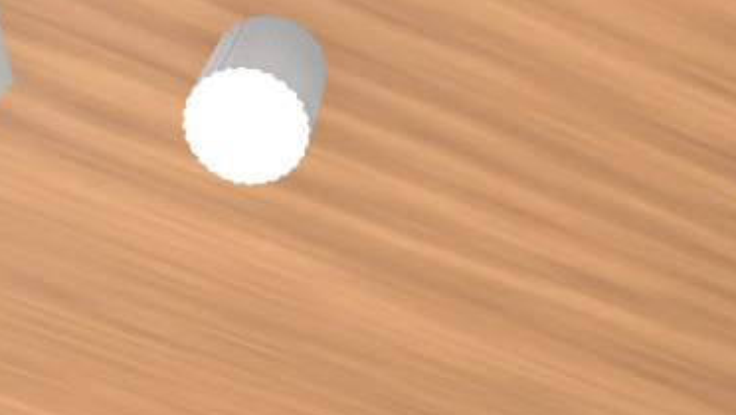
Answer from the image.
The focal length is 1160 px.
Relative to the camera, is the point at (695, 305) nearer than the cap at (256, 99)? no
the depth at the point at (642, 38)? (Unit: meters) 0.247 metres
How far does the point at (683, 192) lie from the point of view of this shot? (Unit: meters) 0.263 metres
